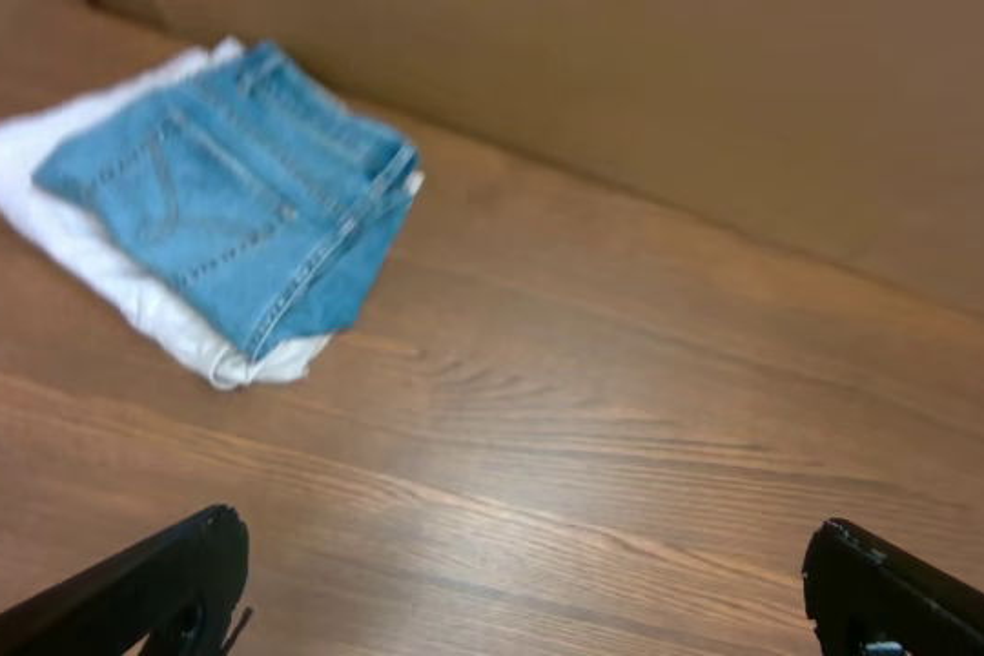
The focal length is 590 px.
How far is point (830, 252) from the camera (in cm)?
71.1
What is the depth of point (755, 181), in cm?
62.6
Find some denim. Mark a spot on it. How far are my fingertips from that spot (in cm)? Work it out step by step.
Where the fingertips would meet: at (524, 539), depth: about 9.5 cm
Denim: at (239, 181), depth: about 49.7 cm
Forward = object depth - fingertip depth = 49.7 - 9.5 = 40.2 cm
Right of the fingertips: about -24.5 cm
Down from the fingertips: about -15.9 cm
Straight-line distance = sqrt(forward^2 + right^2 + down^2) = sqrt(40.2^2 + (-24.5)^2 + (-15.9)^2) = 49.7 cm
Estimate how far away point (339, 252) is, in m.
0.52
